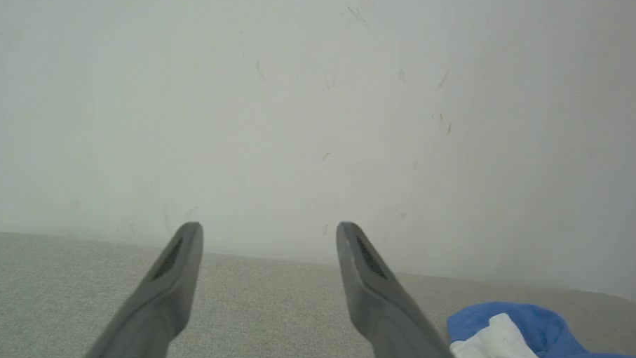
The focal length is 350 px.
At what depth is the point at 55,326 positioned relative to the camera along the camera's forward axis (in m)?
0.257

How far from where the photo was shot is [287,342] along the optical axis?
11.80 inches

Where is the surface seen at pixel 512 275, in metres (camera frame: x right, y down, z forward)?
(0.367, 0.184, 0.688)

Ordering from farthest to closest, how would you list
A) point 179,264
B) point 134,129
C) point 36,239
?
1. point 134,129
2. point 36,239
3. point 179,264

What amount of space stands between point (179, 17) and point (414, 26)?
31.8cm

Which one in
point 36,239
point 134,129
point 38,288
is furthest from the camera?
point 134,129

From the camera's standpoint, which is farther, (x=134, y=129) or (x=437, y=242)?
(x=437, y=242)

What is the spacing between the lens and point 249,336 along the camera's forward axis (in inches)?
11.67

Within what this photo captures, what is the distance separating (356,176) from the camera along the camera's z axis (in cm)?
56.2

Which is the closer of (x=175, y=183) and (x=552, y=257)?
(x=175, y=183)

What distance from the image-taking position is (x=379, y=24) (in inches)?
19.11

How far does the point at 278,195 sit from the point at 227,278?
0.195m

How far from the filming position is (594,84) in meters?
0.572

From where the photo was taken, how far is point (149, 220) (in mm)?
530

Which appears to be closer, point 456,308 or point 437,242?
point 456,308

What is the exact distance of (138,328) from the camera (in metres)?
0.066

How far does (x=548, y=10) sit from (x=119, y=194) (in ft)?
2.260

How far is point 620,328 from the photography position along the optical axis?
46.0 cm

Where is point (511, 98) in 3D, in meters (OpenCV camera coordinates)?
(0.293, -0.122, 0.557)

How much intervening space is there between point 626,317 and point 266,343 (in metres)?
0.516

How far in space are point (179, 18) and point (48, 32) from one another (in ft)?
0.569

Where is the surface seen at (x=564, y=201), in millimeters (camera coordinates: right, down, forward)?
(433, 41, 647)

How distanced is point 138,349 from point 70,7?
51.6 cm
